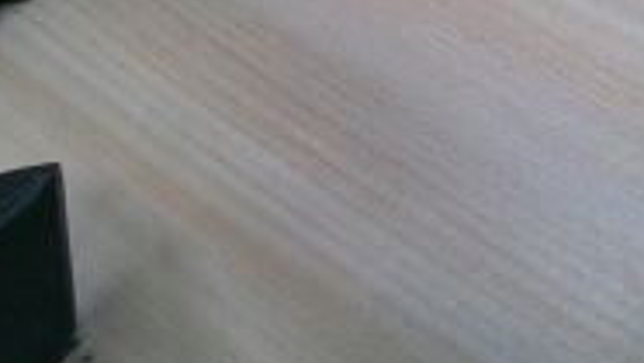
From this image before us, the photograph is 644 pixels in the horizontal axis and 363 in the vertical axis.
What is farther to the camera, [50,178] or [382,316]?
[382,316]

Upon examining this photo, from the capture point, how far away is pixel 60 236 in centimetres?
8.2

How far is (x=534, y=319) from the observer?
99 mm

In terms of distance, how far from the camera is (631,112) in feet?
0.36

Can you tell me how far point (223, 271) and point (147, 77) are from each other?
0.110ft

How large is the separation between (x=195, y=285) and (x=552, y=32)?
6.6 centimetres

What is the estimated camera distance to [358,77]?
11.4cm

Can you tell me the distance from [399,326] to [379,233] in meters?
0.01

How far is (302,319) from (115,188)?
0.109 ft

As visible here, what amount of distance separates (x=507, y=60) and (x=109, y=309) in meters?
0.07

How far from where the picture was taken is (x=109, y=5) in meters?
0.12

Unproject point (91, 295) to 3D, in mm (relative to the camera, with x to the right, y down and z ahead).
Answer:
(-31, 15, 104)

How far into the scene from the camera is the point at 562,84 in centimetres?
11.2

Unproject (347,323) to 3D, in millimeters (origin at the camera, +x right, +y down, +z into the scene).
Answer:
(4, 19, 100)

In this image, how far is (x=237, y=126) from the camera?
4.42 inches

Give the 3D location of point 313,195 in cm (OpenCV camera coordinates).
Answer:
(-0.1, 0.2, 10.7)

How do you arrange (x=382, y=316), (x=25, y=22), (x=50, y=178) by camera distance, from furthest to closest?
(x=25, y=22), (x=382, y=316), (x=50, y=178)

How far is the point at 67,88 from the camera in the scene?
116 mm

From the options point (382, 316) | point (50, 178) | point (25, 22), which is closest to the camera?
point (50, 178)

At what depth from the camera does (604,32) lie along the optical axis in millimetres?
115

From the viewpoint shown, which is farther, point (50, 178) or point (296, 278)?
point (296, 278)
